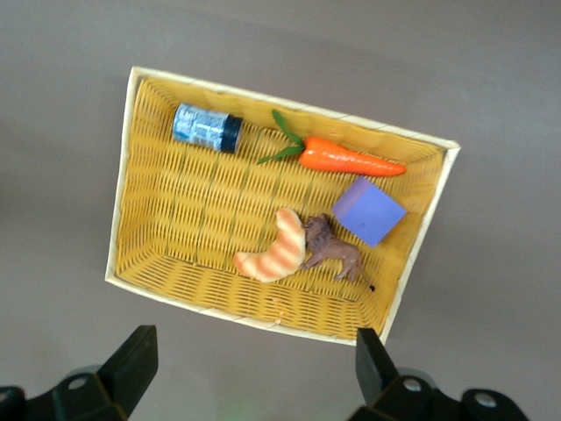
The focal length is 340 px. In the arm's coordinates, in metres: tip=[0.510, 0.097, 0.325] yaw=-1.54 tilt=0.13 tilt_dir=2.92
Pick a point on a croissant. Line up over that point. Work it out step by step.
Croissant: at (281, 260)
Spot straight below the gripper: (279, 200)
Offset right in the picture ~ 0.004 m
Offset up in the picture ~ -0.076 m
Picture right, in the arm's axes = (cos(yaw), sin(yaw)) = (cos(-1.54), sin(-1.54)) = (0.031, -1.000)
Picture up, in the arm's axes = (-sin(yaw), cos(yaw)) = (1.000, 0.031)
Move = offset right * picture right + offset up * picture up = 0.004 * (0.031, -1.000) + (-0.076) * (1.000, 0.031) = (-0.076, -0.006) m
Goal = tip + move = (0.510, 0.097) + (-0.076, -0.006) = (0.434, 0.091) m
Distance to move = sqrt((-0.076)**2 + (-0.006)**2) = 0.076 m
Already lined up (within 0.02 m)? 0.076 >= 0.02, so no
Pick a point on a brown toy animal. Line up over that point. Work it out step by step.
Brown toy animal: at (324, 246)
Spot straight below the gripper: (279, 200)
Offset right in the picture ~ 0.061 m
Offset up in the picture ~ -0.057 m
Picture right, in the arm's axes = (cos(yaw), sin(yaw)) = (cos(-1.54), sin(-1.54)) = (0.031, -1.000)
Picture up, in the arm's axes = (-sin(yaw), cos(yaw)) = (1.000, 0.031)
Move = offset right * picture right + offset up * picture up = 0.061 * (0.031, -1.000) + (-0.057) * (1.000, 0.031) = (-0.055, -0.063) m
Goal = tip + move = (0.510, 0.097) + (-0.055, -0.063) = (0.455, 0.034) m
Distance to move = sqrt((-0.055)**2 + (-0.063)**2) = 0.084 m
Already lined up (within 0.02 m)? 0.084 >= 0.02, so no
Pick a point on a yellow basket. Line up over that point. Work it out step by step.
Yellow basket: at (195, 205)
Spot straight below the gripper: (279, 200)
Offset right in the picture ~ -0.118 m
Offset up in the picture ~ -0.007 m
Picture right, in the arm's axes = (cos(yaw), sin(yaw)) = (cos(-1.54), sin(-1.54)) = (0.031, -1.000)
Picture up, in the arm's axes = (-sin(yaw), cos(yaw)) = (1.000, 0.031)
Move = offset right * picture right + offset up * picture up = -0.118 * (0.031, -1.000) + (-0.007) * (1.000, 0.031) = (-0.011, 0.118) m
Goal = tip + move = (0.510, 0.097) + (-0.011, 0.118) = (0.499, 0.215) m
Distance to move = sqrt((-0.011)**2 + 0.118**2) = 0.119 m
Already lined up (within 0.02 m)? 0.119 >= 0.02, so no
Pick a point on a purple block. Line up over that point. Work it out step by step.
Purple block: at (365, 210)
Spot straight below the gripper: (279, 200)
Offset right in the picture ~ 0.106 m
Offset up in the picture ~ 0.000 m
Picture right, in the arm's axes = (cos(yaw), sin(yaw)) = (cos(-1.54), sin(-1.54)) = (0.031, -1.000)
Picture up, in the arm's axes = (-sin(yaw), cos(yaw)) = (1.000, 0.031)
Move = offset right * picture right + offset up * picture up = 0.106 * (0.031, -1.000) + 0.000 * (1.000, 0.031) = (0.003, -0.106) m
Goal = tip + move = (0.510, 0.097) + (0.003, -0.106) = (0.513, -0.009) m
Distance to move = sqrt(0.003**2 + (-0.106)**2) = 0.106 m
Already lined up (within 0.02 m)? 0.106 >= 0.02, so no
